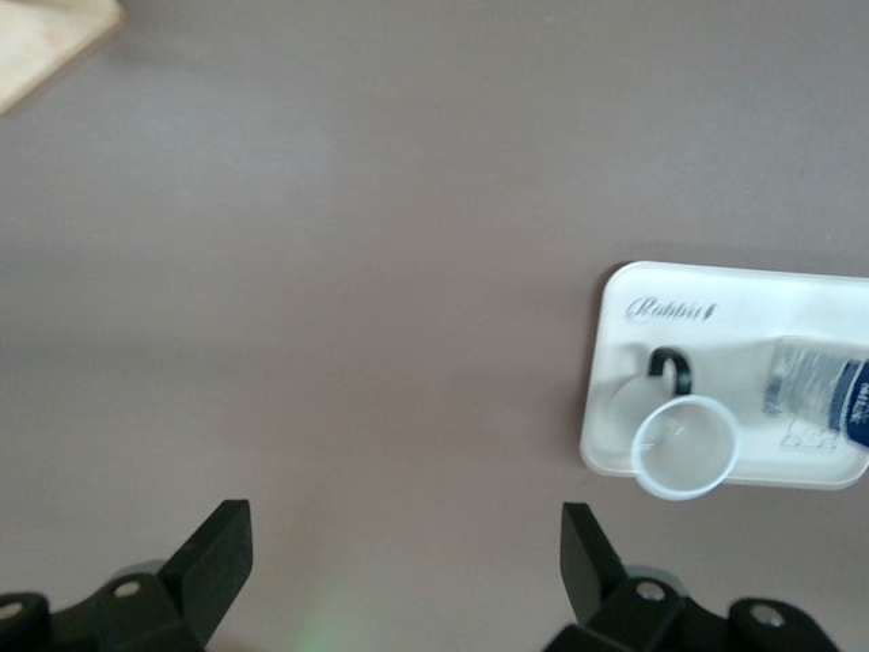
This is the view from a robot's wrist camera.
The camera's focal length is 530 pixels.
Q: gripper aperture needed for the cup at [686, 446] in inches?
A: 4.7 inches.
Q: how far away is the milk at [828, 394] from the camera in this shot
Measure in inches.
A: 17.8 inches.
